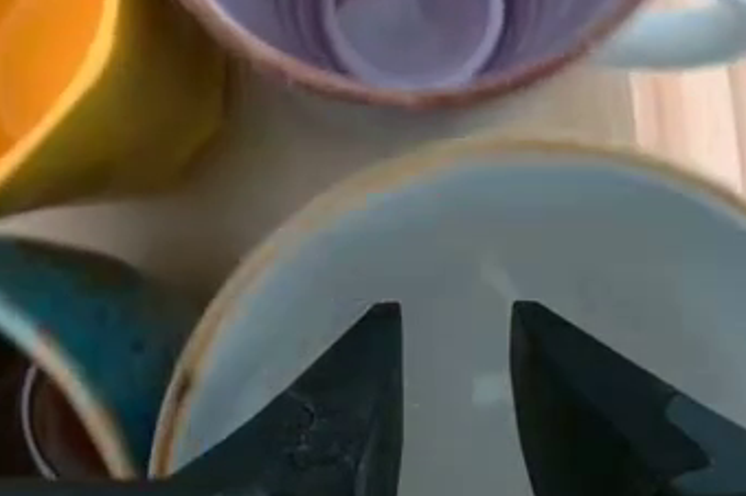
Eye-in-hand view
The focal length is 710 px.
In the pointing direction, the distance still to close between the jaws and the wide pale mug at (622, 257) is 0.2 inches.
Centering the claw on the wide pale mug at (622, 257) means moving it 1.0 inches to the right and 0.4 inches up.
